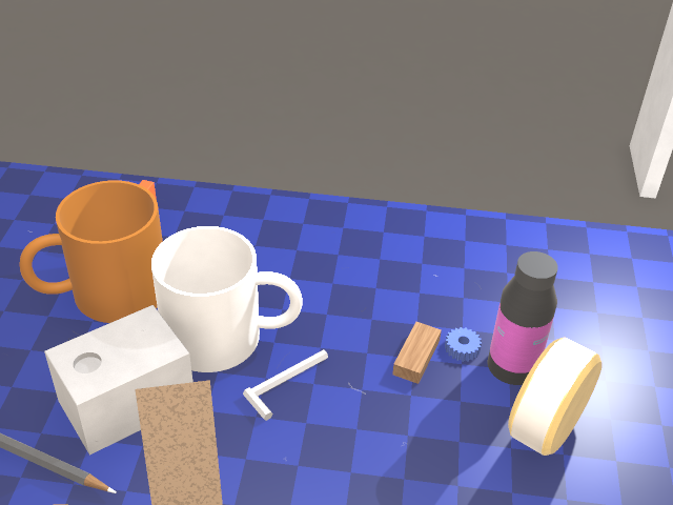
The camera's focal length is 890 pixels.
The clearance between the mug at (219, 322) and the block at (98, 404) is 4mm.
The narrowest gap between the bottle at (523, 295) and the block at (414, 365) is 43mm.
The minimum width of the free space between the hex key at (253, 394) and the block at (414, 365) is 55mm.
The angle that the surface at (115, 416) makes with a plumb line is 0°.
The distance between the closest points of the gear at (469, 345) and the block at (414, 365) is 5mm.
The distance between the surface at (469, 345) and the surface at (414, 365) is 55mm.
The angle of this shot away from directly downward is 48°.
